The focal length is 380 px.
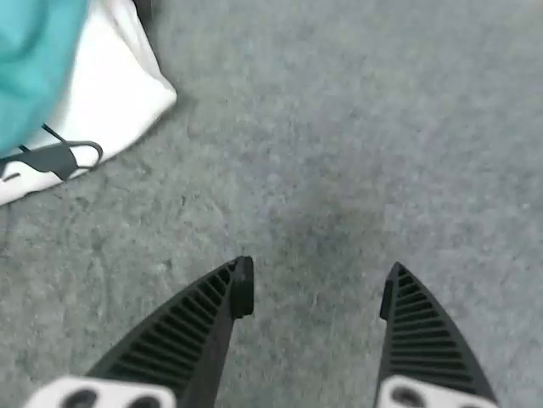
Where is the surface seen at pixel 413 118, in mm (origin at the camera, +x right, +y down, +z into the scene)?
(124, -80, 356)

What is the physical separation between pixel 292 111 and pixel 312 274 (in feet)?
0.449

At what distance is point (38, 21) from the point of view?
0.221 metres

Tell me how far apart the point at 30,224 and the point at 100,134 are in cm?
7.3

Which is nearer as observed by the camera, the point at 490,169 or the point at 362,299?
the point at 362,299

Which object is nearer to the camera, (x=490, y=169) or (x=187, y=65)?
(x=187, y=65)

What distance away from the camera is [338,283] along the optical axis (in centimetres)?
29.0

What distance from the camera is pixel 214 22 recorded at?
330mm

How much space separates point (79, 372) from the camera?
9.15 inches

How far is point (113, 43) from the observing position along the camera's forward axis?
0.817 ft

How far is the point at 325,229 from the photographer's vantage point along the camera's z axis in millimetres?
300

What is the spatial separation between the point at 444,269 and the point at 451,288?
0.016 m

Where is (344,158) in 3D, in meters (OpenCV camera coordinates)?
(0.054, -0.039, 0.323)

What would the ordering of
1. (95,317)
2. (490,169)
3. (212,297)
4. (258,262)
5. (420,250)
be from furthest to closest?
(490,169) → (420,250) → (258,262) → (95,317) → (212,297)

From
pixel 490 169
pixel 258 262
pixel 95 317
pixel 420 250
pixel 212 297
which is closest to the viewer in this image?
pixel 212 297

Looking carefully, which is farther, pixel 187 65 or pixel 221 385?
pixel 187 65

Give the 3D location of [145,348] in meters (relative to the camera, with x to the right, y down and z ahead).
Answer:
(-0.030, 0.033, 0.087)

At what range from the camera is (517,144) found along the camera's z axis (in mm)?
381

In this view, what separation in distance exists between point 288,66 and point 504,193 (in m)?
0.231

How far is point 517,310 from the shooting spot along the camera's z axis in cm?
32.5

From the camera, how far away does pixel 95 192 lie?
26.4cm

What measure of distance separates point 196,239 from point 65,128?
0.367ft

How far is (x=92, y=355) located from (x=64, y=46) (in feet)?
0.623
